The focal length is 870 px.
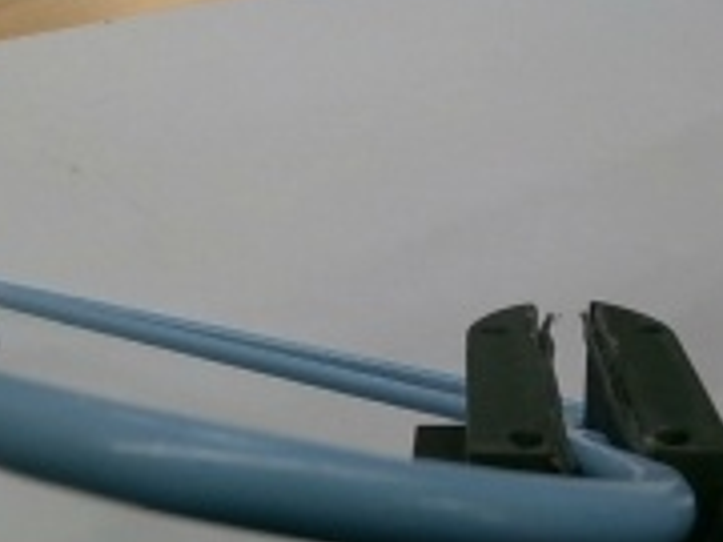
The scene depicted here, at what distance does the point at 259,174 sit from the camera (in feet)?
0.993

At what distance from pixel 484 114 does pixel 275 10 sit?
11.6 centimetres

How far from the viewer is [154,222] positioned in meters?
0.282

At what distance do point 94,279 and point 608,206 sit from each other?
16.6 centimetres

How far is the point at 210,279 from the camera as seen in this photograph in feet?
0.859

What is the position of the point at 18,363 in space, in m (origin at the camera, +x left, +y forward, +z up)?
(0.087, 0.235, -0.024)

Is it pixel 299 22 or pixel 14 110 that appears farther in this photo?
pixel 299 22

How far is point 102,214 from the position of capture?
283 mm

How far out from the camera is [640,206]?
29.6cm

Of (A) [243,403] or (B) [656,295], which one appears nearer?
(A) [243,403]

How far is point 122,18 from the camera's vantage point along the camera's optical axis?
42.1 cm

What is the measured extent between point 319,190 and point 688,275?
124 mm

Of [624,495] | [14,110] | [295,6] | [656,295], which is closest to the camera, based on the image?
[624,495]

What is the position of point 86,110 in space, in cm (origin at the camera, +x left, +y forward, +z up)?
(9.6, 33.0, 5.7)

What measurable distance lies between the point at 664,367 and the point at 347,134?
0.800ft

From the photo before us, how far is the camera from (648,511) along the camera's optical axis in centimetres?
6.8

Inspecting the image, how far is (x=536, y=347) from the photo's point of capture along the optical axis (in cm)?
9.5
